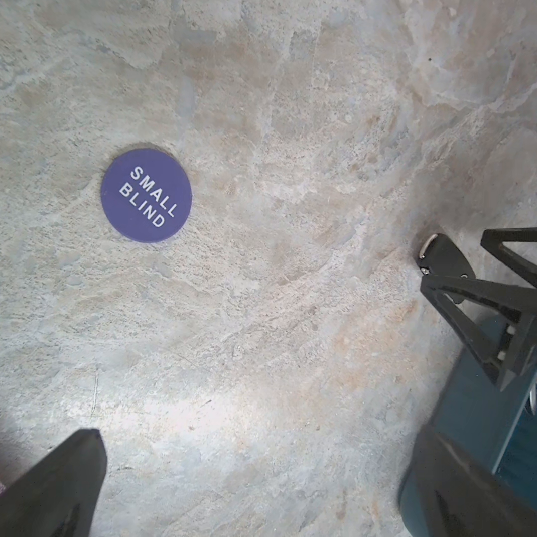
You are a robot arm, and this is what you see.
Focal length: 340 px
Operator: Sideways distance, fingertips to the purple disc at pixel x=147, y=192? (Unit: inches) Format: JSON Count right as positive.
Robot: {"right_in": -2.4}
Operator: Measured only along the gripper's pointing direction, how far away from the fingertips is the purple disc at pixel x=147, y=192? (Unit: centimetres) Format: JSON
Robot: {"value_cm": 11.1}
